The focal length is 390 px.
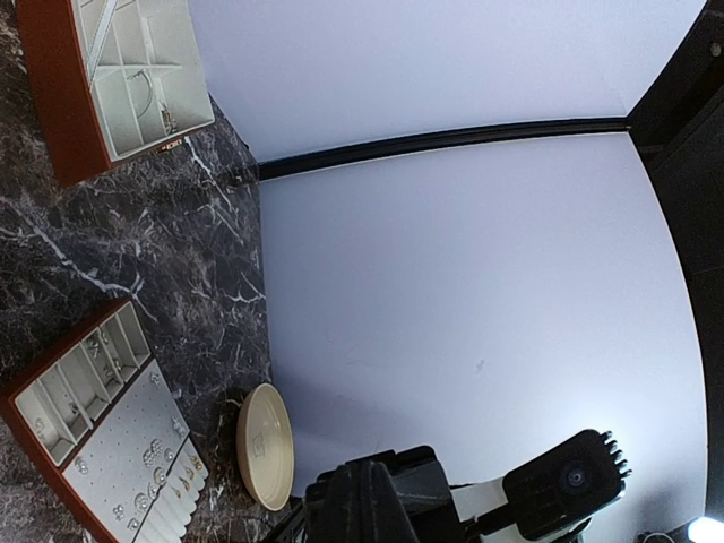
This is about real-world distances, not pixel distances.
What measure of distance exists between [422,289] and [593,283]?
38.0cm

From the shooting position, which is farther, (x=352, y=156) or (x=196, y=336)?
(x=352, y=156)

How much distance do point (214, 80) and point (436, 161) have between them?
1.679 ft

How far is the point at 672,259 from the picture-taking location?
70.9 centimetres

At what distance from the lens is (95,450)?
0.697ft

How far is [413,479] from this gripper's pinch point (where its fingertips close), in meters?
0.054

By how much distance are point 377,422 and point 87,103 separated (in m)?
0.690

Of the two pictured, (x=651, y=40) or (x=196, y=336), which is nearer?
(x=196, y=336)

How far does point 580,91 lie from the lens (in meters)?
0.703

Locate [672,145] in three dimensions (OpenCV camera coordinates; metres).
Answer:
(1.864, -0.744, 1.641)

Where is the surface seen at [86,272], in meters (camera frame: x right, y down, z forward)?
(-0.220, -0.001, 0.270)

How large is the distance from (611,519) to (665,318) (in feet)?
1.509

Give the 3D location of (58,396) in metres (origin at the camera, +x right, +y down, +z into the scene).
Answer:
(-0.193, 0.081, 0.195)

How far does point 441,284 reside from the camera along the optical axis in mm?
773

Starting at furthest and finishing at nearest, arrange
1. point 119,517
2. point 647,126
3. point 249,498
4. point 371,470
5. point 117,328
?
1. point 647,126
2. point 249,498
3. point 117,328
4. point 119,517
5. point 371,470

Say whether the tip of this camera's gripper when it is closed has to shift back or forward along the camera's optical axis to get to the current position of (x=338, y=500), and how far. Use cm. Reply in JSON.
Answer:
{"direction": "back", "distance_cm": 1.9}

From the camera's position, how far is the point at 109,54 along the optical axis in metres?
0.267

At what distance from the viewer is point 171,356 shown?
0.379m

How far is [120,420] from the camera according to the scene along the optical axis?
249 millimetres

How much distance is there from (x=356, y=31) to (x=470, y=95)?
11.75 inches

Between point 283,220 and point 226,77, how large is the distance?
0.353m

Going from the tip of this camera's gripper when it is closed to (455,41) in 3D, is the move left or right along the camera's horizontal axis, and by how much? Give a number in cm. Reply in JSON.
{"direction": "right", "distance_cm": 17.4}

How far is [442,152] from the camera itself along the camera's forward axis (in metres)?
0.857

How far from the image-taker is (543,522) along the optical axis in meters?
0.124

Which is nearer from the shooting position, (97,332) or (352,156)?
(97,332)

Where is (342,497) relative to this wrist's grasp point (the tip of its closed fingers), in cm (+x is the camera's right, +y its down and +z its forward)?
(-0.5, -0.5, -1.7)

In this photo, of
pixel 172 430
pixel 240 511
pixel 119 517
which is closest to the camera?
pixel 119 517
